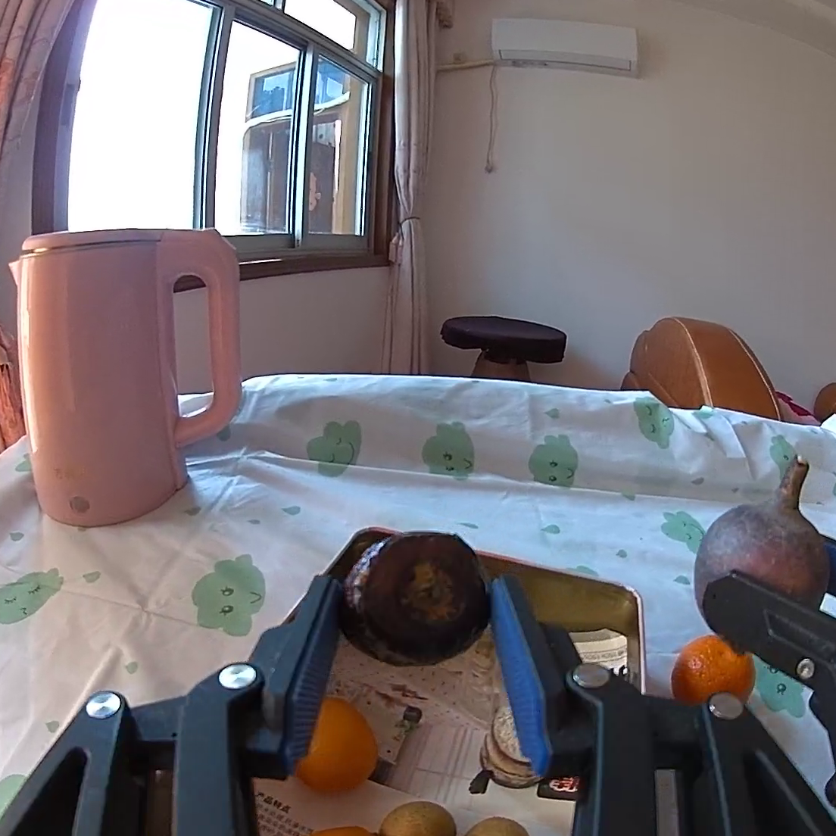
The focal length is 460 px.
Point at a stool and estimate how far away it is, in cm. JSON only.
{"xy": [503, 343], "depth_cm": 195.6}
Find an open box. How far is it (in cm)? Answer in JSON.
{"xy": [637, 634], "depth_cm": 18.1}
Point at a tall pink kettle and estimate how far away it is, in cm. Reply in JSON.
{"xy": [118, 376], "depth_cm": 27.1}
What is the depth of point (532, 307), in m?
2.342
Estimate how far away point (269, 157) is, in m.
1.385
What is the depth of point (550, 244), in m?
2.175
